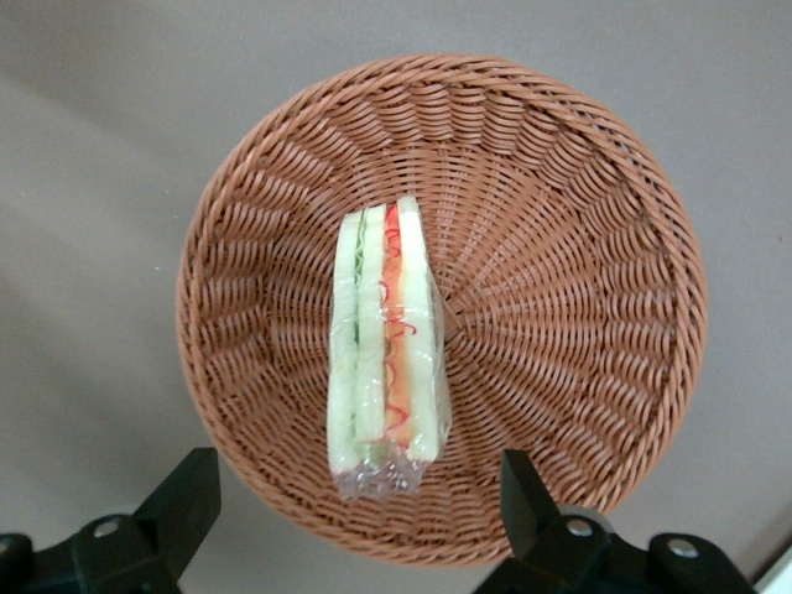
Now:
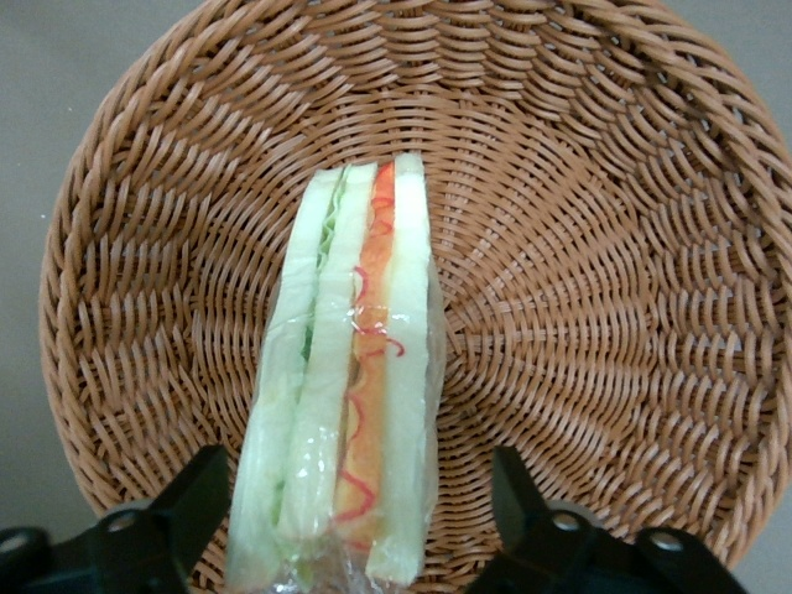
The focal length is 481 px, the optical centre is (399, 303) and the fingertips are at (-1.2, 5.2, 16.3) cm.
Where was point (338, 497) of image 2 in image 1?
[387, 418]
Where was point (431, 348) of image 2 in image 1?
[432, 327]
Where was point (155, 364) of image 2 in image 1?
[250, 361]
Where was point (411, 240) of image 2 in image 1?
[413, 259]
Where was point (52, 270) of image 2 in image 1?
[182, 305]
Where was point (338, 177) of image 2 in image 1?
[360, 218]
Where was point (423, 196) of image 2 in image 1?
[419, 225]
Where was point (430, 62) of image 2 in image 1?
[413, 128]
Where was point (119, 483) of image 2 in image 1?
[241, 442]
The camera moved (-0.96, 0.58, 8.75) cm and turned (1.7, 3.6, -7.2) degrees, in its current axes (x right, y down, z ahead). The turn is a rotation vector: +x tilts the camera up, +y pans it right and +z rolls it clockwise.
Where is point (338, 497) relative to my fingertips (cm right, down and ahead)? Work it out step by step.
In image 1: (387, 418)
Lens distortion: small
Corrected for the turn = (387, 418) rotated by (-1.7, -3.6, 7.2) degrees = (341, 429)
Shift in y = 429 - 497 = -68 px
Pixels from centre = 429 - 303 = 126 px
Depth = (focal length * move down - pixels from centre * move ahead) / shift = (481 * 0.58 - 126 * 8.75) / (-68) = (278.98 - 1102.5) / (-68) = -823.52 / (-68) = 12.1 cm
Right of the camera = (x - centre x) * depth / focal length = (338 - 399) * 12.1 / 481 = -1.5 cm
Down from the camera = (y - centre y) * depth / focal length = (497 - 303) * 12.1 / 481 = 4.9 cm
From the fingertips = (right, down, depth) - fingertips = (-1.5, 4.9, 12.1) - (-1.2, 5.2, 16.3) = (-0.3, -0.3, -4.2) cm
Would closing now pinch that exact spot? maybe
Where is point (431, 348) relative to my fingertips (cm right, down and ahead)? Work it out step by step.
In image 1: (432, 327)
Lens distortion: small
Corrected for the turn = (432, 327) rotated by (-1.7, -3.6, 7.2) degrees = (398, 343)
Shift in x = 398 - 431 = -33 px
Pixels from centre = 398 - 399 = -1 px
Depth = (focal length * move right - pixels from centre * move ahead) / shift = (481 * (-0.96) - (-1) * 8.75) / (-33) = (-461.76 - (-8.75)) / (-33) = -453.01 / (-33) = 13.7 cm
Right of the camera = (x - centre x) * depth / focal length = (431 - 399) * 13.7 / 481 = 0.9 cm
Down from the camera = (y - centre y) * depth / focal length = (348 - 303) * 13.7 / 481 = 1.3 cm
From the fingertips = (right, down, depth) - fingertips = (0.9, 1.3, 13.7) - (-1.2, 5.2, 16.3) = (2.1, -3.9, -2.6) cm
Would closing now pinch that exact spot? no
